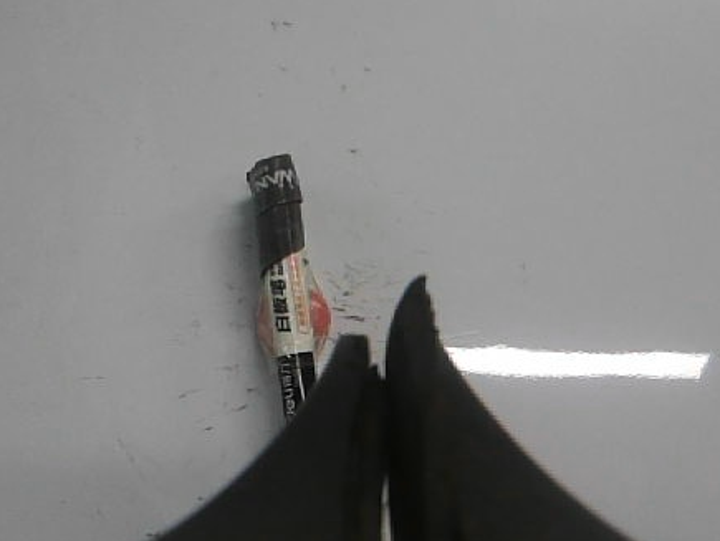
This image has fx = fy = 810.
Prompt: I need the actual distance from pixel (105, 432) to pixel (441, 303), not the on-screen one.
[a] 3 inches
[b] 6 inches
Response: b

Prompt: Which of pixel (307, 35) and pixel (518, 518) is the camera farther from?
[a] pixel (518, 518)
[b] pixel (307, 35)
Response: b

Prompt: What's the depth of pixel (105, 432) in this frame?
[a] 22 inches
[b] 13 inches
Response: b

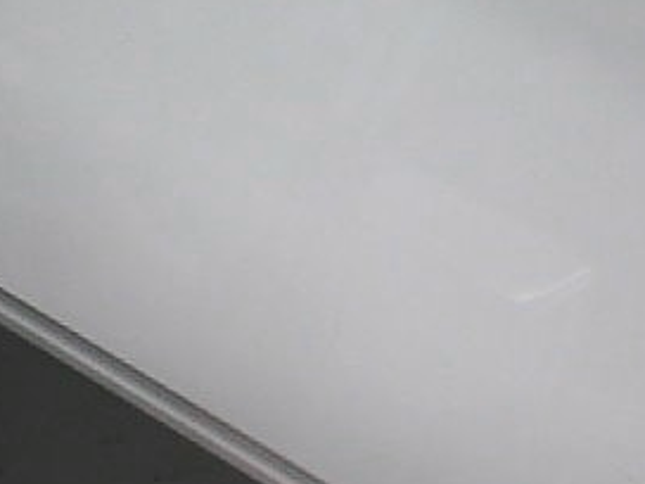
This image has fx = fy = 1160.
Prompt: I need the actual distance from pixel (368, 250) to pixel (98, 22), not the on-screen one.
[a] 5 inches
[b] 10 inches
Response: a

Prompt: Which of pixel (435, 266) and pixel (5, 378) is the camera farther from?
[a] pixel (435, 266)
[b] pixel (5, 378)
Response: b

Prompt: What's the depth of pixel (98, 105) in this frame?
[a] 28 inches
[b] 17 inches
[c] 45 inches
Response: b

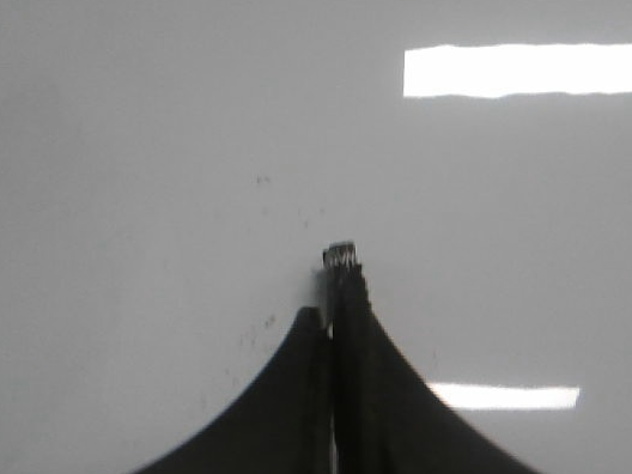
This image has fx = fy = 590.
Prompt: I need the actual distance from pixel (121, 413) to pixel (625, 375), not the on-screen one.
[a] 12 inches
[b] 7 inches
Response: a

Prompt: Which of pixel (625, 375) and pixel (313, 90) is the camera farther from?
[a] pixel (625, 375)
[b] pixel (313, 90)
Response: b

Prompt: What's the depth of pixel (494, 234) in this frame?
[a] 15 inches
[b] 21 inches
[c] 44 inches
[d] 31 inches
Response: a

